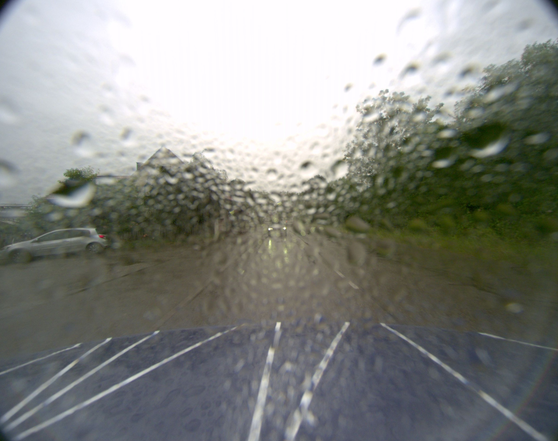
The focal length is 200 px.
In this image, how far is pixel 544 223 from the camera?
6472mm

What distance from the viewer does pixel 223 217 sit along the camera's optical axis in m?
22.4

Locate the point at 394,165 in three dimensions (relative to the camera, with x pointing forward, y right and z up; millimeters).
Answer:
(13813, 7832, 3736)

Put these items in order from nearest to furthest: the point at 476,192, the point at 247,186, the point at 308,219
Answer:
the point at 476,192 → the point at 308,219 → the point at 247,186

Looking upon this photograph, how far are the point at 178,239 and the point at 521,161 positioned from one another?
19.5 meters

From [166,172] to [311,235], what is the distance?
13284mm

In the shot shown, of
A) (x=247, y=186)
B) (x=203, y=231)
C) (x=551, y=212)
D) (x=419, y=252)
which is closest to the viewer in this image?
(x=551, y=212)

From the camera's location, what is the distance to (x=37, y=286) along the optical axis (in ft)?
18.3

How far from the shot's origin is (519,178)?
7993 mm

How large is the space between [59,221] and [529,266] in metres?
20.6

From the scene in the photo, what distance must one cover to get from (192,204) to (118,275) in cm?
885

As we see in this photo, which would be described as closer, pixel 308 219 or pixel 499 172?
pixel 499 172

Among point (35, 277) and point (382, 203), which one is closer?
point (35, 277)

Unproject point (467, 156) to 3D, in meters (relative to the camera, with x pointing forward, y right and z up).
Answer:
(9.32, 8.67, 2.93)

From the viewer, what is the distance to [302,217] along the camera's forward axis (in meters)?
41.1

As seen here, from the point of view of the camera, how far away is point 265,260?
8.46m

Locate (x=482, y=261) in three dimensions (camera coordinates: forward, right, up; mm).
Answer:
(6938, 6973, -1415)

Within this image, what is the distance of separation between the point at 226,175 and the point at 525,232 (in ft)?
56.4

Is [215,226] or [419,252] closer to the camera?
[419,252]

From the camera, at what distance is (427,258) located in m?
9.50

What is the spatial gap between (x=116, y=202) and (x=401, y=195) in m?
20.6

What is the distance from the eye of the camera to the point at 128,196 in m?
15.0

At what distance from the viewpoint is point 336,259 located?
8.12 metres
